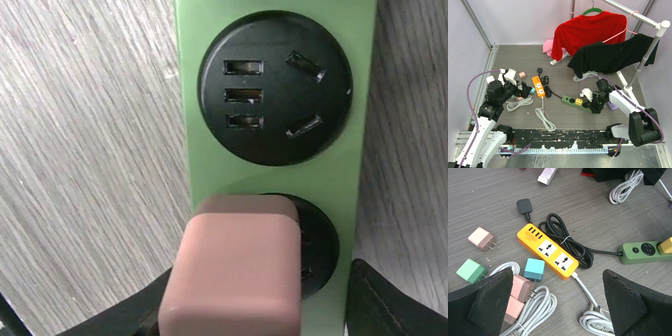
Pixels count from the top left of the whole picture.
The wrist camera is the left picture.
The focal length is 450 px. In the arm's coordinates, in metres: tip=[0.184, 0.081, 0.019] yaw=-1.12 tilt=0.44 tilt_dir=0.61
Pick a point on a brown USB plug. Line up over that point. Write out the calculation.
Brown USB plug: at (231, 320)
Where the gripper would land: (272, 266)
Gap right in the image ~ -0.002 m
Gap up in the image ~ 0.026 m (measured parallel to the ground, though from here the point appears below the landing spot)
Image right, in the arm's axes = (cos(yaw), sin(yaw)) = (cos(-1.12), sin(-1.12)) = (0.436, -0.900)
Image up, in the arm's axes = (-sin(yaw), cos(yaw)) = (0.900, 0.436)
Move = gap right * image right + gap up * image up = -0.002 * (0.436, -0.900) + 0.026 * (0.900, 0.436) = (0.023, 0.013) m
Target = tip + move = (0.184, 0.081) + (0.023, 0.013) = (0.207, 0.094) m
Distance to move = sqrt(0.023**2 + 0.013**2) = 0.026 m
Lined up before moving (within 0.02 m)? 0.026 >= 0.02, so no
